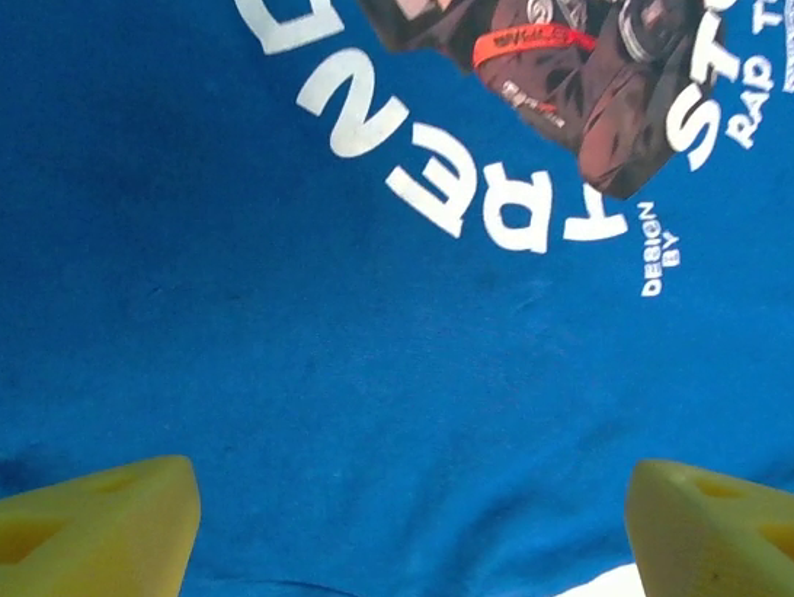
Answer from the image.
* **range to the blue cloth at (375, 369):** 17cm
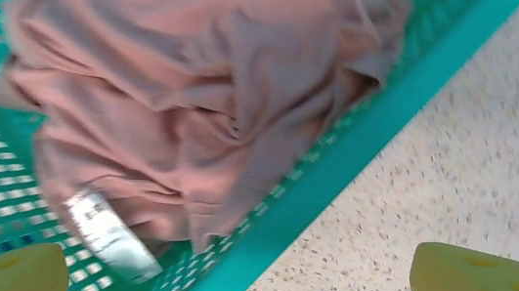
* **range to the dusty-pink garment at (210, 79):** 21cm
